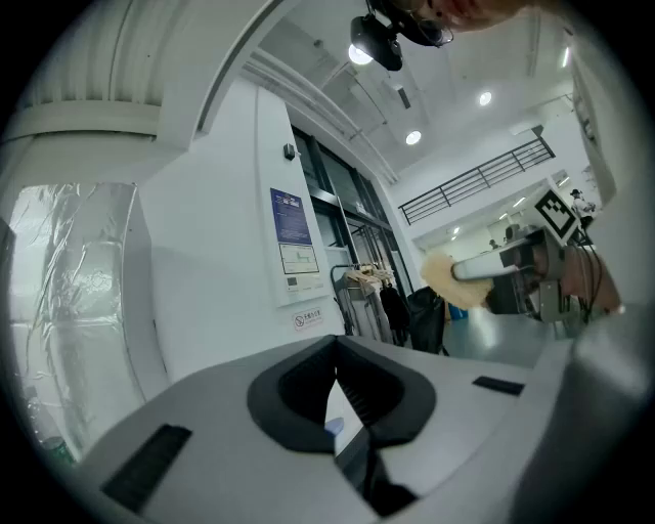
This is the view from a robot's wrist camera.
Input: Give me the depth of the point at (194,303).
Output: Roughly 0.52m
Input: The point at (446,232) is further than the point at (342,198) by how much?
Output: Roughly 1.65m
Input: what is distance of the point at (285,145) to the camera
Output: Roughly 1.30m
Input: The point at (323,123) or the point at (346,291): which one is farther away from the camera?
Output: The point at (323,123)
Input: How far off is the point at (376,221) from whoever took this picture?
Output: Roughly 3.11m
Input: Calculate the distance from the point at (342,198) to the point at (346,291).
Output: Roughly 1.99m
